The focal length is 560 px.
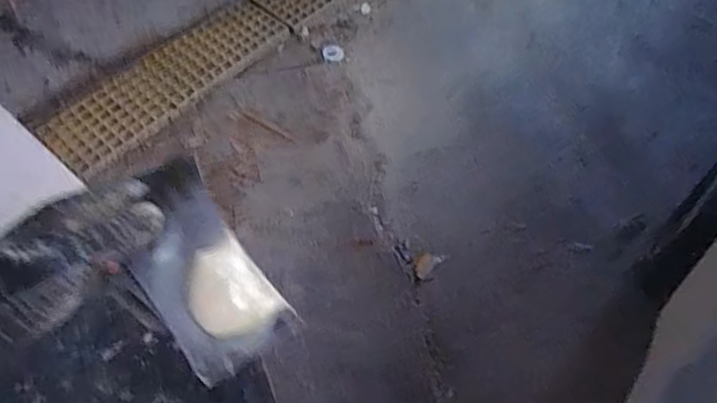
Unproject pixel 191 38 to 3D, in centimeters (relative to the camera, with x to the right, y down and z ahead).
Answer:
(-45.0, -44.1, 152.6)

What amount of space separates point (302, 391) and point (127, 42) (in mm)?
953

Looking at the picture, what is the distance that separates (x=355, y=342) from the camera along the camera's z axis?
1.379 meters

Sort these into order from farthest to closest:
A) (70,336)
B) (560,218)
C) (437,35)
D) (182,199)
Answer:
(437,35)
(560,218)
(70,336)
(182,199)

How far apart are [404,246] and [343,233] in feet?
0.550

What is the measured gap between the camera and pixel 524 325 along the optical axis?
4.406 feet

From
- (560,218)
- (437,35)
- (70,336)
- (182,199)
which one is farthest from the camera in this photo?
(437,35)

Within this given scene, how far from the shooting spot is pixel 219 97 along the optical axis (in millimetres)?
1598

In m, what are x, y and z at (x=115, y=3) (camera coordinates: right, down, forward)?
(-0.545, -0.446, 1.279)

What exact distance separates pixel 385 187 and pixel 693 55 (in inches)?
36.10

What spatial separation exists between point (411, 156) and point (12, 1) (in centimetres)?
98.8

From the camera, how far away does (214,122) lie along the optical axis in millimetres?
1557

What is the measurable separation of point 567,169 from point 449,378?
2.144 ft

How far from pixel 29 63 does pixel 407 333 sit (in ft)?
3.552

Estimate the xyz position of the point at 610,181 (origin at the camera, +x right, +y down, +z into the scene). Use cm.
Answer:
(67.8, -5.5, 148.6)

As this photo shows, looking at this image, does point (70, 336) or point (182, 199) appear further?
point (70, 336)

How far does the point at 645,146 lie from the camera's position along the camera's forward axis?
58.15 inches

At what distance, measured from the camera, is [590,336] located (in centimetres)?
129.7

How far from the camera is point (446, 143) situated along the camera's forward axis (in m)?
1.595

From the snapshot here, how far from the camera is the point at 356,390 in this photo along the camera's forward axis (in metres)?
1.336

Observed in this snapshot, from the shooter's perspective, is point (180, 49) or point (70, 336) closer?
point (70, 336)

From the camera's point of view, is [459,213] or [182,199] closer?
[182,199]

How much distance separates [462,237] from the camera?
4.881 feet
